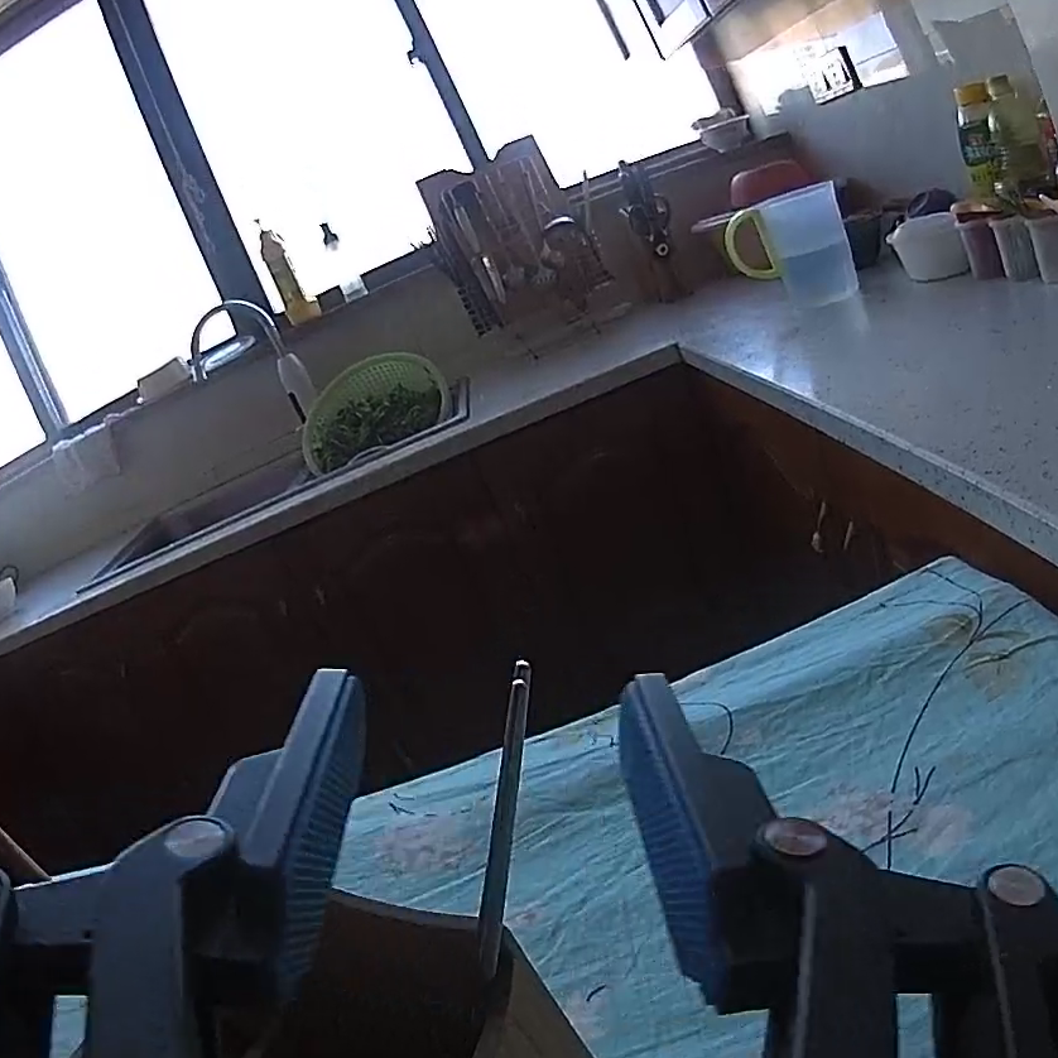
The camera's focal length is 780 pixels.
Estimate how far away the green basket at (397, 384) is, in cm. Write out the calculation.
Real size ~ 30.2 cm
Opposite edges: (301, 436), (440, 375)
Size in pixels = sqrt((440 - 301)**2 + (436 - 375)**2) = 152 px
Distance from the camera = focal length * real size / size in pixels = 780 * 30.2 / 152 = 155.0 cm
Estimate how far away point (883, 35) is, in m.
1.062
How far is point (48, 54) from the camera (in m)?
1.658
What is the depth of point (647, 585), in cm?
126.0
